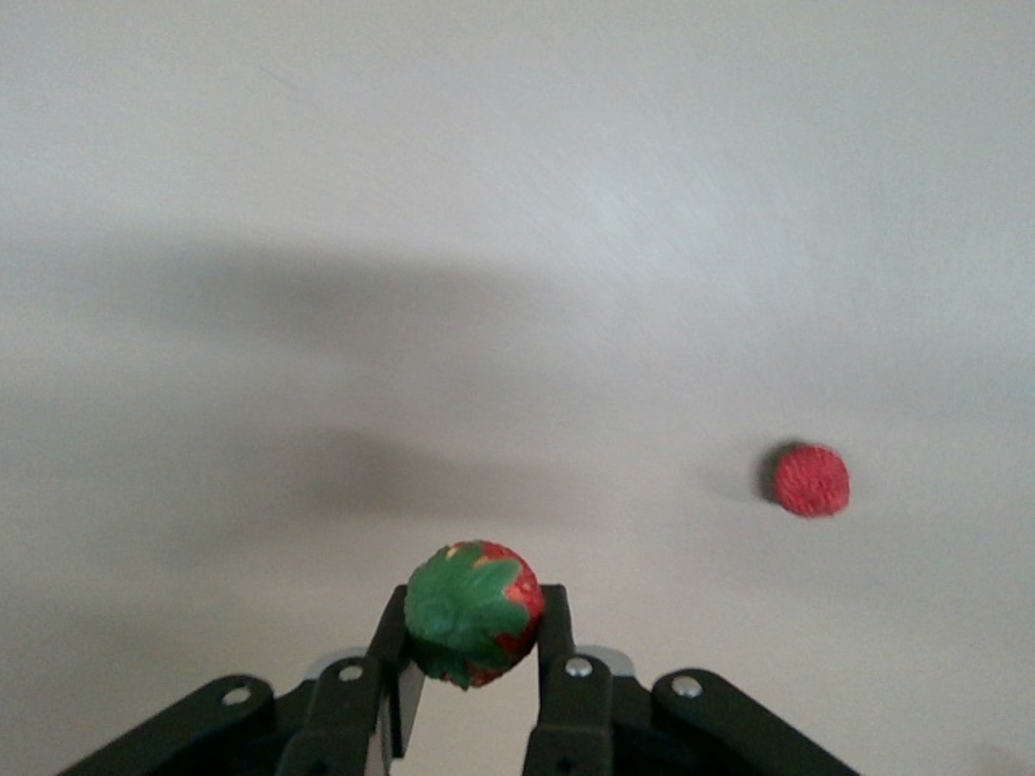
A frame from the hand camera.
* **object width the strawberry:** 3.1 centimetres
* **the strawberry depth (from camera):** 13.4 centimetres
